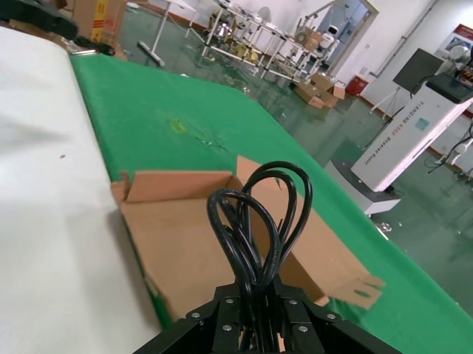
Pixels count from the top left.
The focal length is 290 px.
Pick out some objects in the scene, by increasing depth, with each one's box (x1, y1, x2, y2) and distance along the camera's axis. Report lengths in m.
1. open cardboard box: [112, 157, 384, 320], 0.369 m
2. white robot base: [324, 160, 401, 215], 2.193 m
3. open cardboard box: [295, 73, 345, 108], 4.937 m
4. black monitor: [393, 49, 443, 94], 5.589 m
5. red box: [345, 76, 369, 96], 6.351 m

